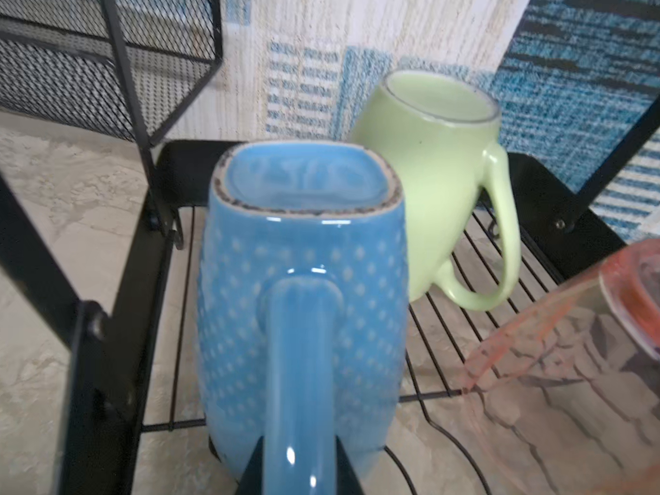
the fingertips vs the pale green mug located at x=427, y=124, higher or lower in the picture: lower
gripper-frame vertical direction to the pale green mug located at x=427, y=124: up
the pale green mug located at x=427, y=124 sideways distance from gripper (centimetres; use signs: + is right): 5
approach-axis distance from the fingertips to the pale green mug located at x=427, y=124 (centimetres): 8
